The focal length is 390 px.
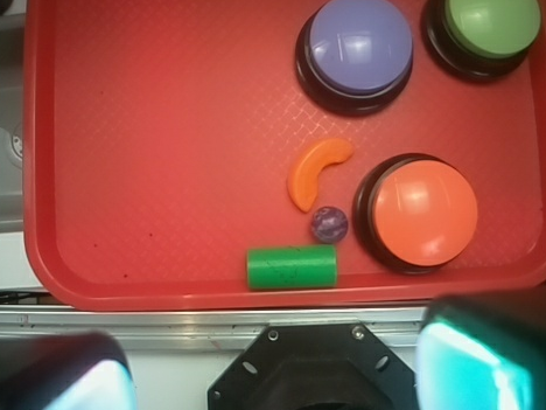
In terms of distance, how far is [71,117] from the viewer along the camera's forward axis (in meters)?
0.290

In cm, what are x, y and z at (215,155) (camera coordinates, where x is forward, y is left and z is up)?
(28.9, 4.3, 3.6)

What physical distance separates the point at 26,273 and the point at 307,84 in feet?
0.830

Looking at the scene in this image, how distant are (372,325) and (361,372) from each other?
1.47 inches

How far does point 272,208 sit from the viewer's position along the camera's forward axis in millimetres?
286

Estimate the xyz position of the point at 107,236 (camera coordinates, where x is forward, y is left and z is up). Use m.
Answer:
(0.283, 0.122, -0.023)

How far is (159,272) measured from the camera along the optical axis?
0.281 metres

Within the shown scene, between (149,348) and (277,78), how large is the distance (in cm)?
22.1

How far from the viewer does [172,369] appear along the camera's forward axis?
27.5cm

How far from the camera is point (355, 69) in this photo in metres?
0.261

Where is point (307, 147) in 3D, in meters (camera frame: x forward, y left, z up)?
(0.278, -0.025, 0.041)

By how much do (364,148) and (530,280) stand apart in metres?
0.158

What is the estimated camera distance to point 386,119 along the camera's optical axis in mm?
293

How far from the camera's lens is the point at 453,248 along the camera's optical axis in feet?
0.822

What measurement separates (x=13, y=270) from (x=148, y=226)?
109 millimetres

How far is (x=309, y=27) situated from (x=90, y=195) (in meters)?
0.200

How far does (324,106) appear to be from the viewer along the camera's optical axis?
0.292 metres

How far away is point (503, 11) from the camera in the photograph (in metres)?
0.268
